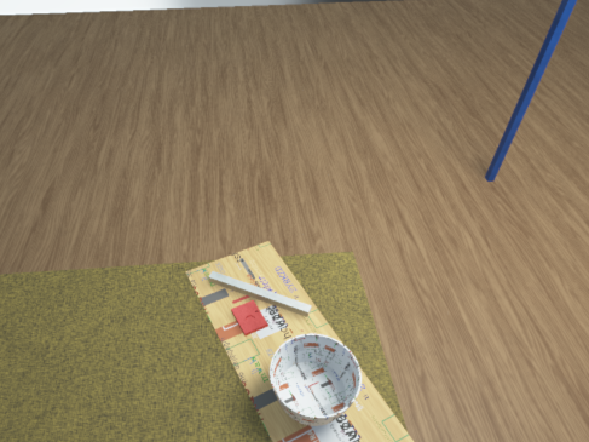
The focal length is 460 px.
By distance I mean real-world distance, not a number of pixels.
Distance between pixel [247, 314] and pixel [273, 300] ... 7 centimeters
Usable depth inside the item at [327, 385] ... 8 centimeters
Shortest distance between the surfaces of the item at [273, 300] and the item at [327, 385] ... 10 centimeters
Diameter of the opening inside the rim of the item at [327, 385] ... 17 centimeters
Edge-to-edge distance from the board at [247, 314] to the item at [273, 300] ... 1 centimeter
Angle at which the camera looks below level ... 43°
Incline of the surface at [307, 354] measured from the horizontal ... 76°
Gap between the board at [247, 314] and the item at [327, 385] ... 11 centimeters
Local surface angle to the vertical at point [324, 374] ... 90°
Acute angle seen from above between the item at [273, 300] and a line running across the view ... 21°
